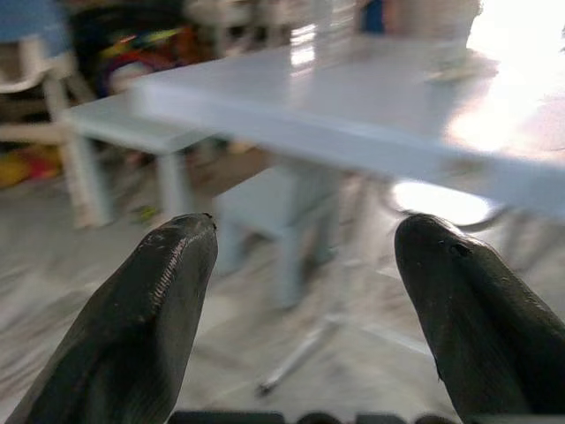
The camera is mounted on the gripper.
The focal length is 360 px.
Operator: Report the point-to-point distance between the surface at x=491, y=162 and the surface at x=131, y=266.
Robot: 28.8 centimetres
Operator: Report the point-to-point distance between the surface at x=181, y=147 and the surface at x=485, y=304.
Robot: 108.1 centimetres
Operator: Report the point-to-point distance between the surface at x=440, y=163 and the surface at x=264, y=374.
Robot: 79.5 centimetres
